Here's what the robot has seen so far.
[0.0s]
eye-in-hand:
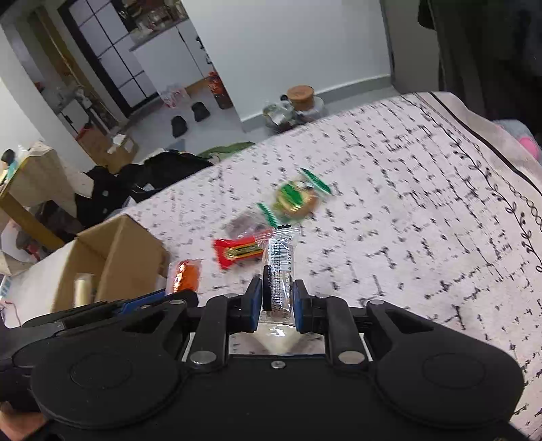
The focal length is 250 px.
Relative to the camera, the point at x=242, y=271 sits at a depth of 0.296 m.
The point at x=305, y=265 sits 0.270 m from the camera.
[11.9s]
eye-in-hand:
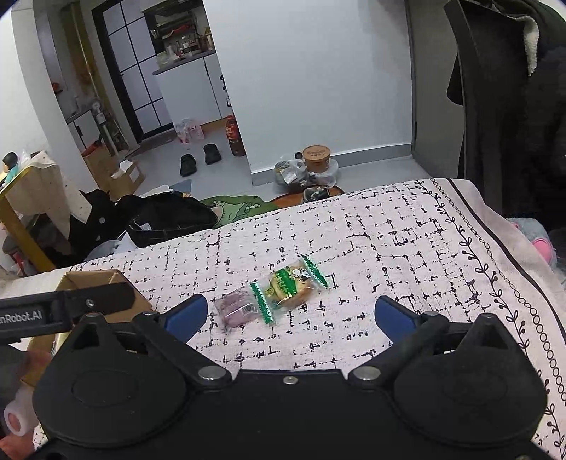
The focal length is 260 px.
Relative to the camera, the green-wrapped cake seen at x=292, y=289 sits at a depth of 0.297 m.
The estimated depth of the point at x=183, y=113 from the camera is 2.194 m.
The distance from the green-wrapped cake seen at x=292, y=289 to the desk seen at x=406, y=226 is 0.183 m.
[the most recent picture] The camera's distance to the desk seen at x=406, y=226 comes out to 0.345 m.
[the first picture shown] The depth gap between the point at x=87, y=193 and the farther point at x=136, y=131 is 1.248 m.
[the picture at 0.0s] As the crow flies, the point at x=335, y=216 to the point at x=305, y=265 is 0.067 m.
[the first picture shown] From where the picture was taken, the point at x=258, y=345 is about 0.235 m away.
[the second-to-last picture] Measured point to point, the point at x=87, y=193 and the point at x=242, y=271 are 1.034 m apart.
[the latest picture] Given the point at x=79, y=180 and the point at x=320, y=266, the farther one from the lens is the point at x=79, y=180.
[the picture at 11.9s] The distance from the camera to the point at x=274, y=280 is 0.315 m.
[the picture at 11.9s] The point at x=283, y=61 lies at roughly 1.020 m from the camera.
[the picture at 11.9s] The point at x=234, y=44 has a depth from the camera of 0.937 m.
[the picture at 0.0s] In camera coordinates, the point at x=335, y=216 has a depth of 0.288 m.
